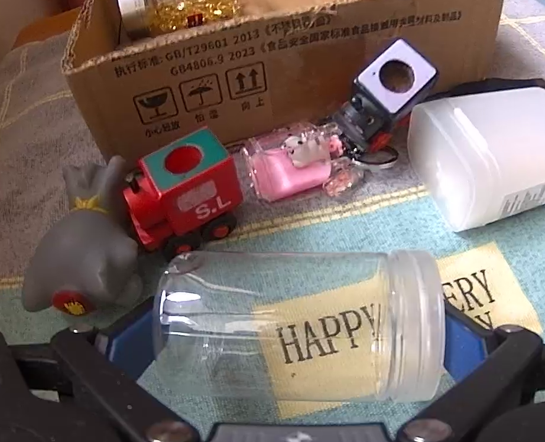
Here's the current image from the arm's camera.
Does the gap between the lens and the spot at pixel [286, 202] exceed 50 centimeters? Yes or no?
No.

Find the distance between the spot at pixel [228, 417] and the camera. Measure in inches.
6.2 inches.

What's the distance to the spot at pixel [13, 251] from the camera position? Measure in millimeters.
220 millimeters.

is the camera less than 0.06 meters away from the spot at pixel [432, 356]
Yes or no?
No.

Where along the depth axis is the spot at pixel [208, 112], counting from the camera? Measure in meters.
0.225 meters.

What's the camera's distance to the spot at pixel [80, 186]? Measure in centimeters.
19.2 centimeters.

